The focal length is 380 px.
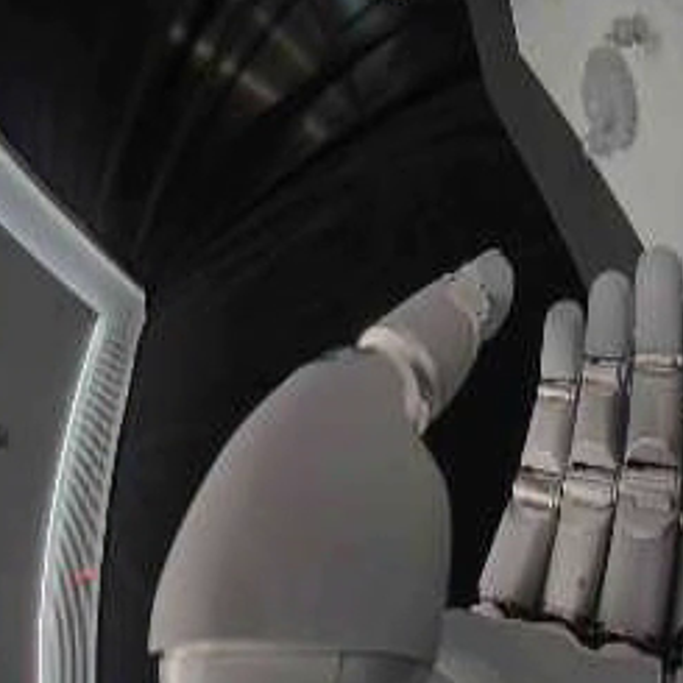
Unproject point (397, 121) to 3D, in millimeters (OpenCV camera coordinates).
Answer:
(199, -751, 1546)

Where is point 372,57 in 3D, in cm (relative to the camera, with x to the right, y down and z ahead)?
(6.2, -81.6, 126.8)

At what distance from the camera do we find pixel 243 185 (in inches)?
65.27

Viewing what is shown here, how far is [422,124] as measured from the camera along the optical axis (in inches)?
59.33

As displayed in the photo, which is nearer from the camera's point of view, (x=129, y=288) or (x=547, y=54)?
(x=547, y=54)

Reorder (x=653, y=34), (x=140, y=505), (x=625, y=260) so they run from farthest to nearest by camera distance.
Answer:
(x=140, y=505)
(x=625, y=260)
(x=653, y=34)

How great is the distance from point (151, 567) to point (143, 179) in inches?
49.21

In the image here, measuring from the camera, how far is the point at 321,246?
1.586 m

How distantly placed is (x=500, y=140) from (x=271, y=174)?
0.946 meters

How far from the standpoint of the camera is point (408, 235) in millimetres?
1430

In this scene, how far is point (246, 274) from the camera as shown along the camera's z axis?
171.7cm

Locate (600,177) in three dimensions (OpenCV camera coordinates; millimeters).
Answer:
(190, -109, 240)

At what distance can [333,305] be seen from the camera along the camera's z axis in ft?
4.911

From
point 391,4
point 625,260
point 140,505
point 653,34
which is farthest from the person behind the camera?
point 140,505

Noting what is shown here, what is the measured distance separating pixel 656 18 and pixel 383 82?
1429 millimetres

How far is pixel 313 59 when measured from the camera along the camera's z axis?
123.5cm

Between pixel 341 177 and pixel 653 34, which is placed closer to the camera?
pixel 653 34

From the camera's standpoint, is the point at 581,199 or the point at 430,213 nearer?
the point at 581,199

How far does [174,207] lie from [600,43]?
5.793 ft

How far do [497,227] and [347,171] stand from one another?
2.208 feet

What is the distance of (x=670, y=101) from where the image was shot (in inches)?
4.64

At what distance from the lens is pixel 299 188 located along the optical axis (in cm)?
169.5

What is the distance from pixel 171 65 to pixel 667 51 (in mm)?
1460
